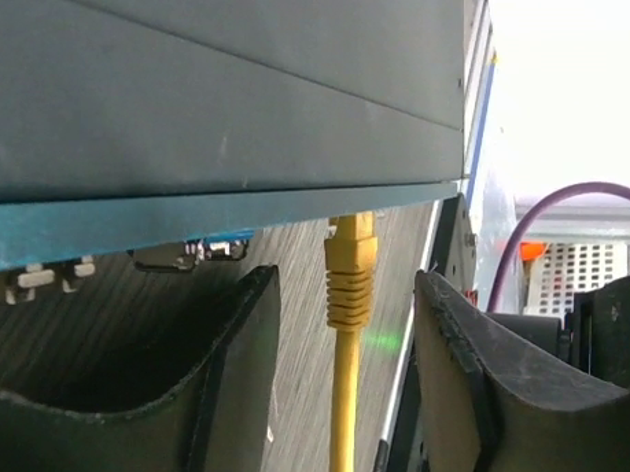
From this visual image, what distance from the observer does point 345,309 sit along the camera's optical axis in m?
0.140

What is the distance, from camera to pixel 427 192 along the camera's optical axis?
153 millimetres

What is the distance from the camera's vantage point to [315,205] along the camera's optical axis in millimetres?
91

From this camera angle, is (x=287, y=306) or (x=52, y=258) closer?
(x=52, y=258)

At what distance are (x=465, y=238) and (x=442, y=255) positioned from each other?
4.6cm

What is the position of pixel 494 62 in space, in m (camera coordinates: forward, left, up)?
(0.494, -0.155, 0.149)

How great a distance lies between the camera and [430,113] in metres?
0.150

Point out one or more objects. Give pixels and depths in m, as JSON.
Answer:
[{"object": "plug", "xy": [350, 268], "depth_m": 0.136}]

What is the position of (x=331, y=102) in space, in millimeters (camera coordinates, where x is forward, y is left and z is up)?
(94, -3, 21)

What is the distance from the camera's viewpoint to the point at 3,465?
0.040 metres

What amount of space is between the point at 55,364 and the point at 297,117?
2.29 inches

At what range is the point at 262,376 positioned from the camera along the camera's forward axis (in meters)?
0.120

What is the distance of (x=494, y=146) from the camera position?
48.3 centimetres

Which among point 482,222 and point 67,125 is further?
point 482,222

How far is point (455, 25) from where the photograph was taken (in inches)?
6.78

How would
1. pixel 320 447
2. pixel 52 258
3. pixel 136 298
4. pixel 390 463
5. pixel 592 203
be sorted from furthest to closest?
pixel 592 203 > pixel 390 463 > pixel 320 447 > pixel 136 298 > pixel 52 258

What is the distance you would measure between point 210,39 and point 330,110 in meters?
0.032

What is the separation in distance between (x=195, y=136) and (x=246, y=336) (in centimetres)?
4.9
